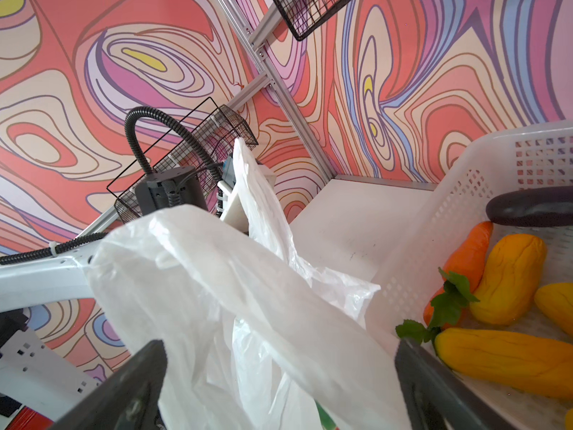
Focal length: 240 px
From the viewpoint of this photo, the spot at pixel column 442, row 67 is 0.40m away.
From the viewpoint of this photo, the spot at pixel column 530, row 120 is 0.35m away.
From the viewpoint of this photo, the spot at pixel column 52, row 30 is 0.53m away.
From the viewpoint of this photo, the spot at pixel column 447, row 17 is 0.35m away.
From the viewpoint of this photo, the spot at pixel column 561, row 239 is 0.32m away.
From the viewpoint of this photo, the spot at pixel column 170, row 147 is 0.66m away.
